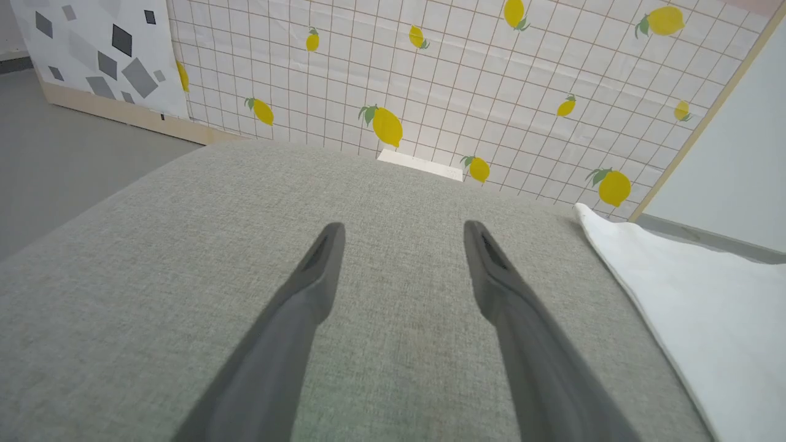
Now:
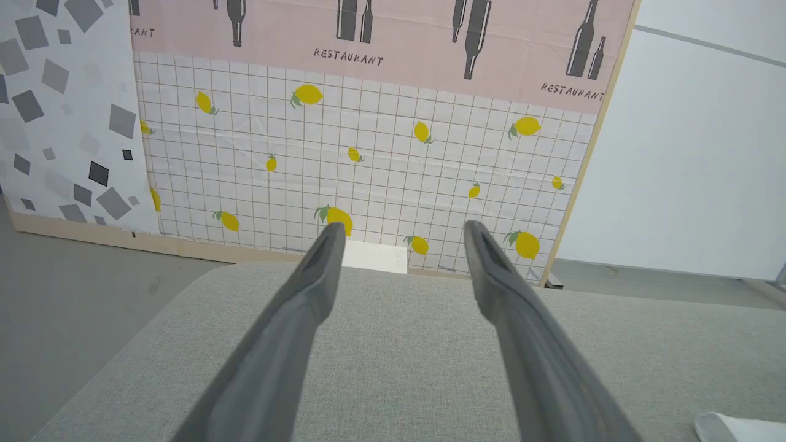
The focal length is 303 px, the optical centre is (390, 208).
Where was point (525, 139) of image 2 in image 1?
[657, 41]
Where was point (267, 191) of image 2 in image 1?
[305, 78]
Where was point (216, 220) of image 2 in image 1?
[248, 108]
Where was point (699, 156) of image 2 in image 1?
out of view
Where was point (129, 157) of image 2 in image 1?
[152, 20]
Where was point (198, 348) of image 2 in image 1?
[154, 240]
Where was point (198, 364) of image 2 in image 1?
[142, 267]
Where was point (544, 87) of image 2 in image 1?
out of view
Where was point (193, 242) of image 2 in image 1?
[223, 132]
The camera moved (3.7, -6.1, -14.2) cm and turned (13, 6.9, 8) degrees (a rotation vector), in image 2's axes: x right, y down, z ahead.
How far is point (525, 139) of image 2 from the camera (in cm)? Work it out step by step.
Same point in image 1: (657, 41)
Lens distortion: too large to triangulate
Depth by eye ≈ 83.7 cm
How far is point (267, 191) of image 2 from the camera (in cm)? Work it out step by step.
Same point in image 1: (305, 78)
Lens distortion: small
With the camera's turn undone = (305, 78) rotated by (-13, -6.9, -8) degrees = (258, 164)
Shift in y = 164 - 191 = -27 px
Pixels from centre = 164 - 208 = -44 px
Depth = (focal length · move down - pixels from centre · move ahead) / shift = (303 · (-6.1) - (-44) · (-14.2)) / (-27) = (-1848.3 - 624.8) / (-27) = -2473.1 / (-27) = 91.6 cm
